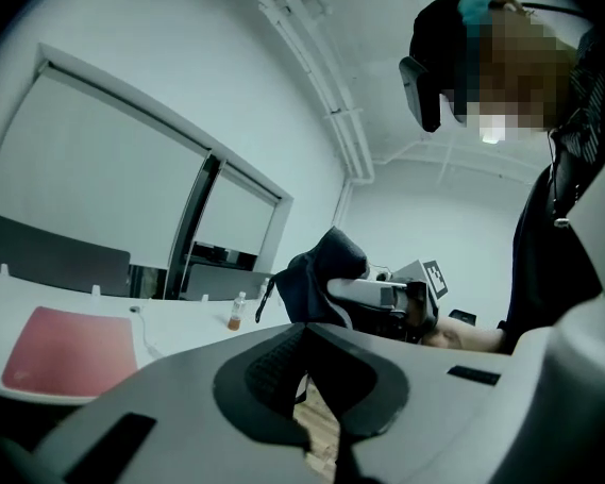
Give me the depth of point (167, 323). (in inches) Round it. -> Approximately 20 inches.
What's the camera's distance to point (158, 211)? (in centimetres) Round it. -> It's about 70 centimetres away.
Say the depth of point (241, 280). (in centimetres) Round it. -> Looks like 104 centimetres.
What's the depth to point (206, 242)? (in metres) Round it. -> I'd say 1.01 metres.
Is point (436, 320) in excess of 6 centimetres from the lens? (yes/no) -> yes
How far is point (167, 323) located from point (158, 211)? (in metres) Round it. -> Just about 0.59 metres.
